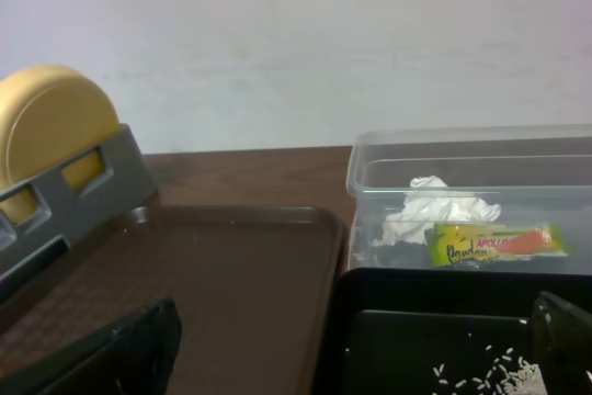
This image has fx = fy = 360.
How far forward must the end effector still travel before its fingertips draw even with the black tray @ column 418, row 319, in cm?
15.5 centimetres.

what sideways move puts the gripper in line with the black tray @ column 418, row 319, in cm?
Probably 5.8 centimetres right.

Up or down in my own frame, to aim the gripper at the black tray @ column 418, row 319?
Shift down.

